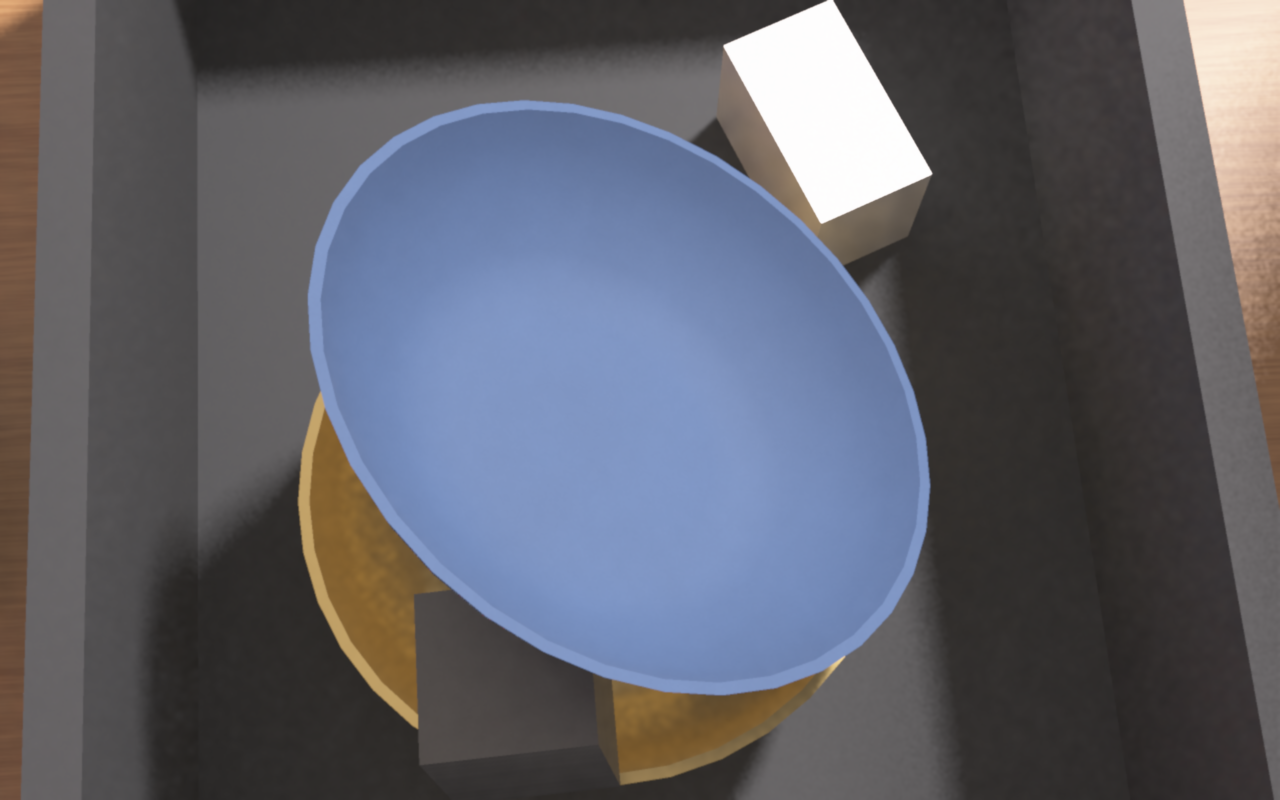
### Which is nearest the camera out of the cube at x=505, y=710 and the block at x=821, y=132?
That's the cube.

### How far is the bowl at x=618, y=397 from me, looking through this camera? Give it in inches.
The depth is 18.6 inches.

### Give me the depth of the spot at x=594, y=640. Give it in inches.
Maybe 16.3 inches.

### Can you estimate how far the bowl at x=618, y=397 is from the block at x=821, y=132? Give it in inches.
It comes to 4.7 inches.

